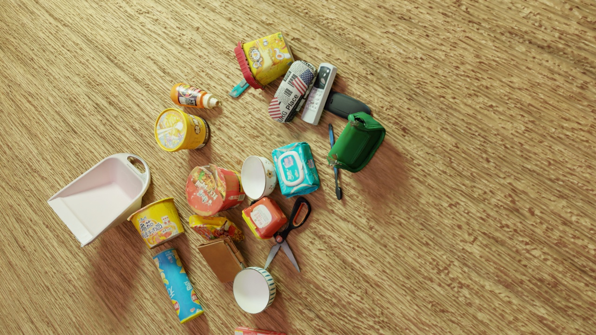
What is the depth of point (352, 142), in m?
0.918
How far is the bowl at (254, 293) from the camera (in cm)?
110.9
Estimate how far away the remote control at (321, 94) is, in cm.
103.8
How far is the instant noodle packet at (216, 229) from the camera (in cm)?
115.7
